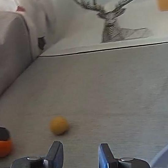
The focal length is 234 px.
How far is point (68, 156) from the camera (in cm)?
30.9
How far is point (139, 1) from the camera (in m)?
0.547
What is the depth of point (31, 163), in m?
0.098
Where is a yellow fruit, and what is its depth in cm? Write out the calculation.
Location: (59, 125)
Endpoints: (49, 125), (69, 125)
Size in the image = 69 - 49 = 20 px
Actual size ~ 3.0 cm
Depth = focal length * actual size / size in the image = 234 * 3.0 / 20 = 35.1 cm
